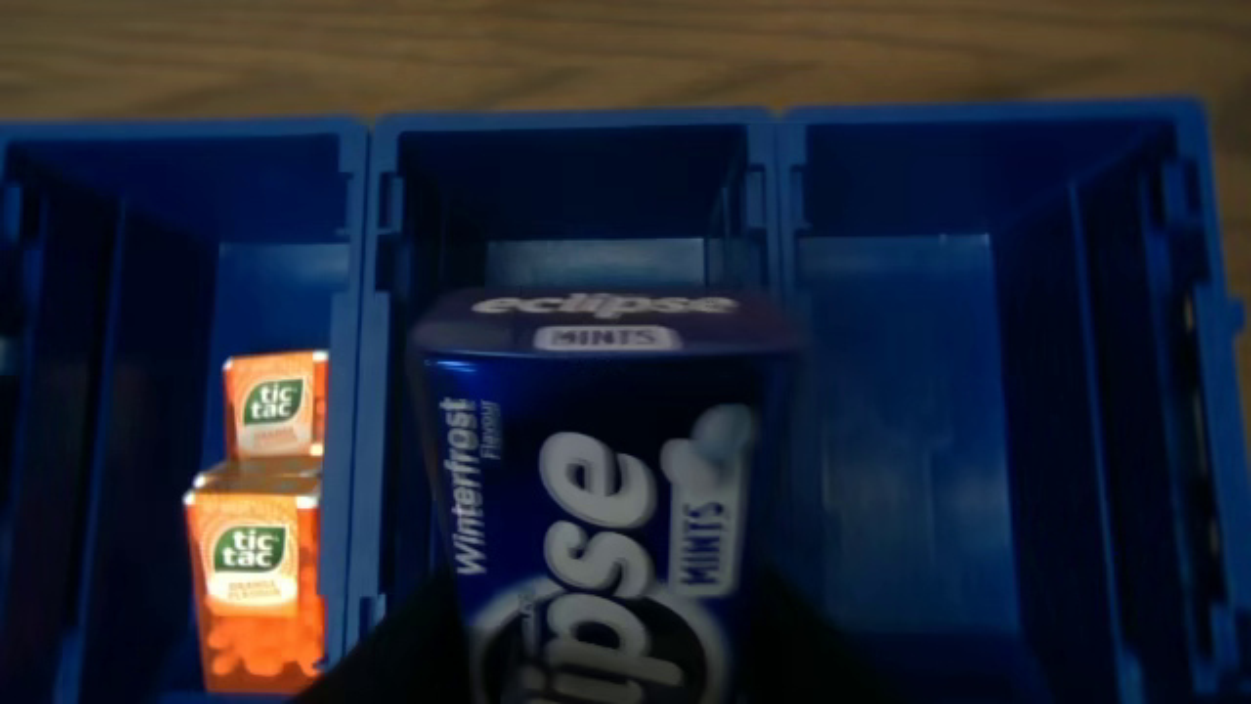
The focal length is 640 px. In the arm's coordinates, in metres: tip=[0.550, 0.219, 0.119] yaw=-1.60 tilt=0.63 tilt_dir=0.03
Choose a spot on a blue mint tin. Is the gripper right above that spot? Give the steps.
Blue mint tin: at (608, 487)
Going straight down, the gripper lands at: (623, 554)
Offset right in the image ≈ 0.000 m
Offset up in the image ≈ 0.013 m
Image right, in the arm's axes = (cos(yaw), sin(yaw)) = (cos(-1.60), sin(-1.60)) = (-0.029, -1.000)
Image up, in the arm's axes = (-sin(yaw), cos(yaw)) = (1.000, -0.029)
Move = offset right × image right + offset up × image up = 0.000 × (-0.029, -1.000) + 0.013 × (1.000, -0.029) = (0.013, 0.000) m
New position = tip + move = (0.550, 0.219) + (0.013, 0.000) = (0.563, 0.219) m
Length of the move = √(0.013² + 0.000²) = 0.013 m
Lined up (within 0.02 m)? 0.013 < 0.02, so yes
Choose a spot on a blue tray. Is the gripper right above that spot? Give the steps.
Blue tray: at (771, 135)
Going straight down, the gripper lands at: (623, 554)
Offset right in the image ≈ 0.031 m
Offset up in the image ≈ 0.092 m
Image right, in the arm's axes = (cos(yaw), sin(yaw)) = (cos(-1.60), sin(-1.60)) = (-0.029, -1.000)
Image up, in the arm's axes = (-sin(yaw), cos(yaw)) = (1.000, -0.029)
Move = offset right × image right + offset up × image up = 0.031 × (-0.029, -1.000) + 0.092 × (1.000, -0.029) = (0.091, -0.034) m
New position = tip + move = (0.550, 0.219) + (0.091, -0.034) = (0.641, 0.185) m
Length of the move = √(0.091² + (-0.034)²) = 0.097 m
Lined up (within 0.02 m)? 0.097 ≥ 0.02, so no
